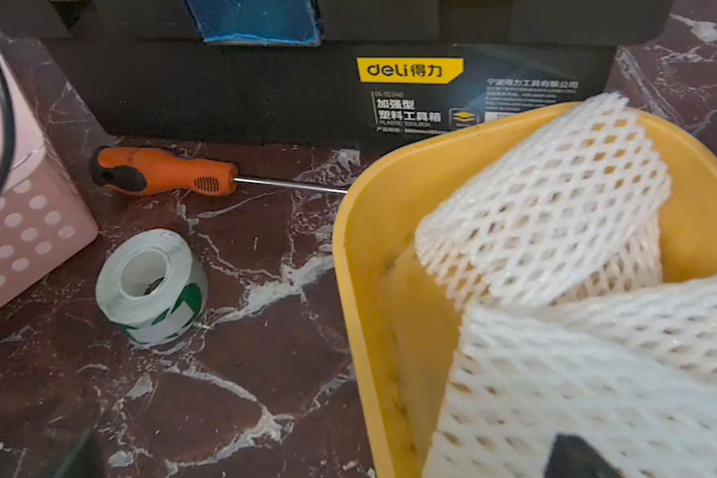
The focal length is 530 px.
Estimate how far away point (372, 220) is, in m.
0.256
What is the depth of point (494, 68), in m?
0.257
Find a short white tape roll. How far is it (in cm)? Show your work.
Pixel: (153, 281)
Endpoints: (116, 249), (191, 325)
Apparent size = sqrt((191 - 116)^2 + (325 - 249)^2) = 107 px
True size ≈ 5.8 cm
Depth = focal length * true size / apparent size = 530 * 5.8 / 107 = 28.7 cm
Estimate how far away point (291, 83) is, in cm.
30.5
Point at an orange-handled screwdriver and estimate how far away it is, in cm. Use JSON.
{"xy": [137, 171], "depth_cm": 33.6}
